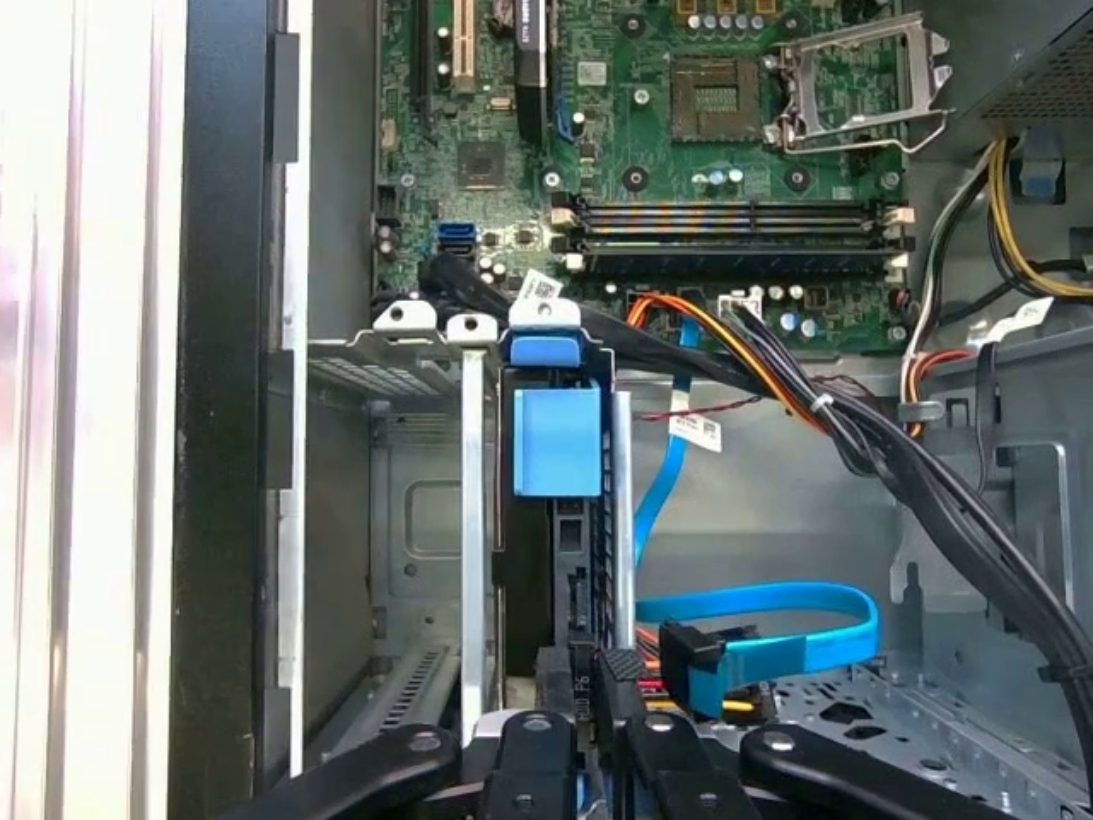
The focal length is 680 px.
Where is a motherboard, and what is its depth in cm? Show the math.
Pixel: (586, 146)
Edge pixels: (378, 177), (902, 177)
Apparent size = 902 - 378 = 524 px
Real size ≈ 24.5 cm
Depth = focal length × real size / apparent size = 680 × 24.5 / 524 = 31.8 cm
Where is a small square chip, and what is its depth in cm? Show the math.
Pixel: (480, 161)
Edge pixels: (480, 142), (480, 188)
Apparent size = 188 - 142 = 46 px
Real size ≈ 2.2 cm
Depth = focal length × real size / apparent size = 680 × 2.2 / 46 = 32.5 cm
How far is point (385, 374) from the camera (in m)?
0.238
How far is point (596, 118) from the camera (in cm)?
31.7
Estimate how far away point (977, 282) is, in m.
0.323
